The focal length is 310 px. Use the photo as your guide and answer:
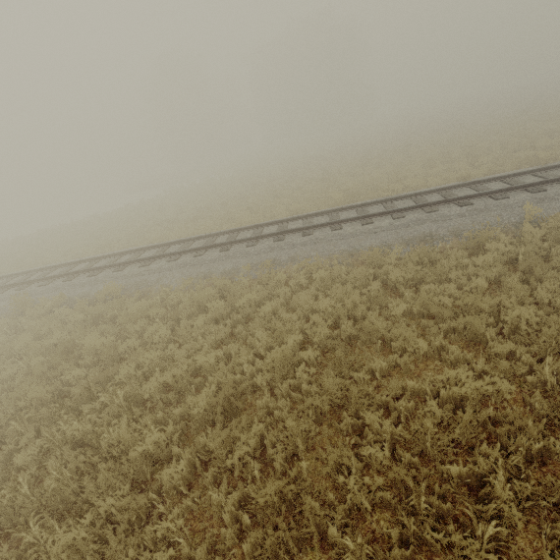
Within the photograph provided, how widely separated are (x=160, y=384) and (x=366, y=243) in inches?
283

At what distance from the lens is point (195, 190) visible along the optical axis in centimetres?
3183

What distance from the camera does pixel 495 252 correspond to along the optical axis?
760 cm

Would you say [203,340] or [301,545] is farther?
[203,340]

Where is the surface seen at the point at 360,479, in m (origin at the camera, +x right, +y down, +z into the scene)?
(0.97, 2.41, 3.86)

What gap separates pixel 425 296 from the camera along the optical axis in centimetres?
688

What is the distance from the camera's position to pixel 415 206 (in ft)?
36.2

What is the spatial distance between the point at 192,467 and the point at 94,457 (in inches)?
62.1

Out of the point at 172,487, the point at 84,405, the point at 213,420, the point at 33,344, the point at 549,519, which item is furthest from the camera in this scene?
the point at 33,344

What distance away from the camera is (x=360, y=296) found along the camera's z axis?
8093mm

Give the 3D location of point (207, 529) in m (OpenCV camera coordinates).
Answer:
(-0.97, 3.34, 4.31)

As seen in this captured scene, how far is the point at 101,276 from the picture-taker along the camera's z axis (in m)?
12.9

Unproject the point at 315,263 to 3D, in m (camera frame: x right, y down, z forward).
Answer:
(1.11, -0.51, 9.74)

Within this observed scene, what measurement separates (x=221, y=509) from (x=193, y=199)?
83.4 feet

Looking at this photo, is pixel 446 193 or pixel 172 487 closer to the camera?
pixel 172 487

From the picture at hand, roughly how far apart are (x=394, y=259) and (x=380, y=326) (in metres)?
3.03

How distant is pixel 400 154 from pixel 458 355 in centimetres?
2117

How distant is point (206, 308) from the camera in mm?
9188

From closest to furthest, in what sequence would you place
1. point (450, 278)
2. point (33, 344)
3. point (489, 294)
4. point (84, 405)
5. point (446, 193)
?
1. point (84, 405)
2. point (489, 294)
3. point (450, 278)
4. point (33, 344)
5. point (446, 193)

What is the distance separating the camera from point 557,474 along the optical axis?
12.9ft

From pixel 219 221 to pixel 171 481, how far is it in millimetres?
13870

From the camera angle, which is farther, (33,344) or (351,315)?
(33,344)
